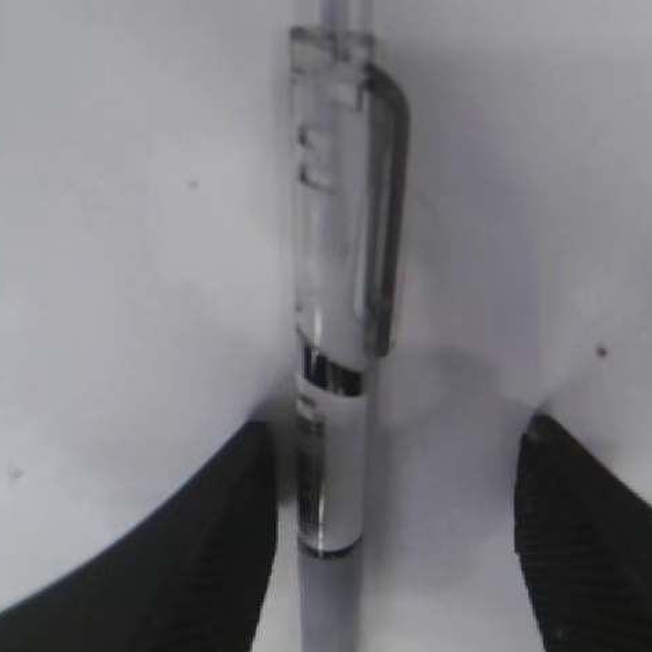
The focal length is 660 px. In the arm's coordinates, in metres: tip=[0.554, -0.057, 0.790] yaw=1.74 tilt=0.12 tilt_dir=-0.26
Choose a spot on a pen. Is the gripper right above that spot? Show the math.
Pen: pixel (336, 341)
Where the gripper would land: (393, 439)
Offset right in the image ≈ -0.009 m
Offset up in the image ≈ 0.027 m
Image right, in the arm's axes = (cos(yaw), sin(yaw)) = (cos(1.74), sin(1.74)) = (-0.168, 0.986)
Image up, in the arm's axes = (-sin(yaw), cos(yaw)) = (-0.986, -0.168)
Move = offset right × image right + offset up × image up = -0.009 × (-0.168, 0.986) + 0.027 × (-0.986, -0.168) = (-0.025, -0.013) m
Target = tip + move = (0.554, -0.057) + (-0.025, -0.013) = (0.529, -0.070) m
Distance to move = √((-0.025)² + (-0.013)²) = 0.028 m
Lined up (within 0.02 m)? 0.028 ≥ 0.02, so no
